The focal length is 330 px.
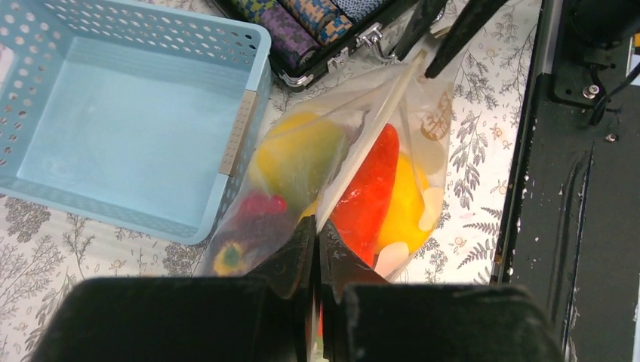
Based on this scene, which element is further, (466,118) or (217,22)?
(466,118)

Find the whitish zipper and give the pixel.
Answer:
[374,127]

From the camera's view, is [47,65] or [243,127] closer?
[243,127]

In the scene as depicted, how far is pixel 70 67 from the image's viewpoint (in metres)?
0.401

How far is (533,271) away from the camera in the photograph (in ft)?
1.072

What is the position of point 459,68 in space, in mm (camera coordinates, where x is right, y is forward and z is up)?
(158, 371, 134)

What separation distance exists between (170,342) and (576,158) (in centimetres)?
42.6

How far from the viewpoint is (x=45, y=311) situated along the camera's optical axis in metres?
0.352

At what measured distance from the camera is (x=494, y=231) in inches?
13.28

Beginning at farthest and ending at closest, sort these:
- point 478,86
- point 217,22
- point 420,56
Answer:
point 478,86 > point 217,22 > point 420,56

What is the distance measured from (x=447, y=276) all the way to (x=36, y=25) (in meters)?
0.529

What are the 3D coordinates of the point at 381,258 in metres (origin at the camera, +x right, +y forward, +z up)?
(0.033, 0.180, -0.041)

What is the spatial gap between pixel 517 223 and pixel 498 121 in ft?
0.373

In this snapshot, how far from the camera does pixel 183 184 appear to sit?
366 mm

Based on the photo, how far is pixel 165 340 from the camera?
0.099 feet

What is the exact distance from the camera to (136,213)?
0.343m

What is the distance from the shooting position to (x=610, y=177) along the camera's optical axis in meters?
0.335

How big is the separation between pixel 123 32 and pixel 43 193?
0.645 feet

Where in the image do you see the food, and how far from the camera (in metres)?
[370, 192], 0.163 metres
